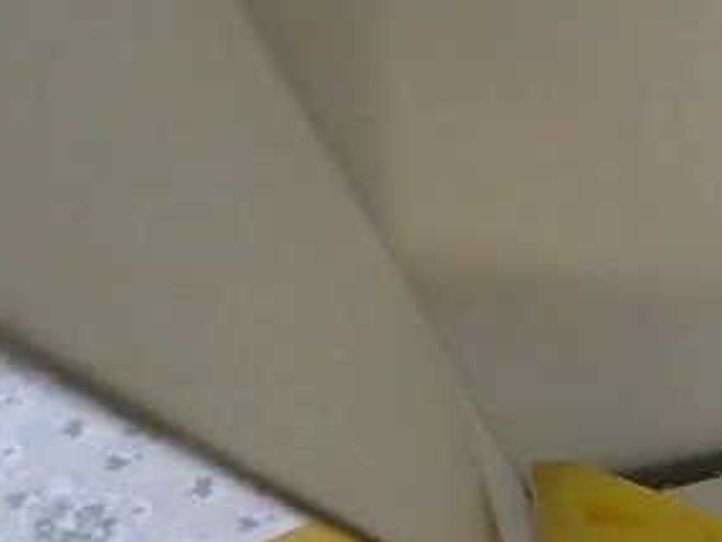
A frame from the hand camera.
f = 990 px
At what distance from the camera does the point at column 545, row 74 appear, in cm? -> About 8.9 centimeters from the camera.
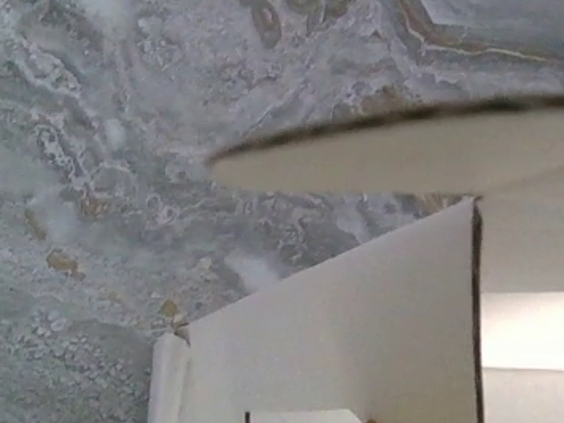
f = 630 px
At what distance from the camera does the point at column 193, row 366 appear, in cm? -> About 19.2 centimeters from the camera.
